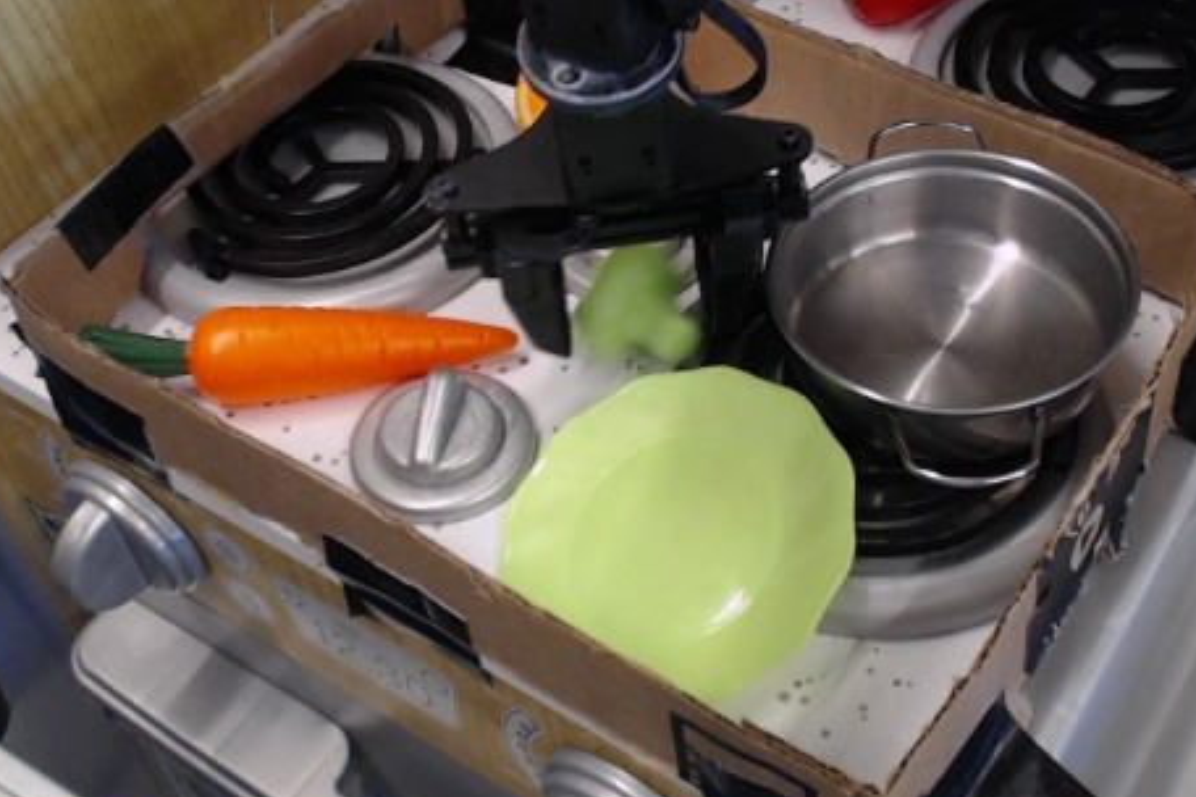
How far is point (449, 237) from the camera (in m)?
0.430
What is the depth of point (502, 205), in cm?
41.2
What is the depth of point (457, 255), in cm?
43.1
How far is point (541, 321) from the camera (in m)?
0.443
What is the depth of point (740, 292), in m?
0.444
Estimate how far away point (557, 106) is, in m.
0.383
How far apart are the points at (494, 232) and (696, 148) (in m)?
0.058
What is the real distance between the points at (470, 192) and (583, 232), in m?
0.033
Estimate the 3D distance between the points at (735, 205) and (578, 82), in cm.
6.9
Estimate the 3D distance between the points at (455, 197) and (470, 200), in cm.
0.4
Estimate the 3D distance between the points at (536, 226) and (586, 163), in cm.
3.8
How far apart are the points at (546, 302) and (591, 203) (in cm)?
3.9
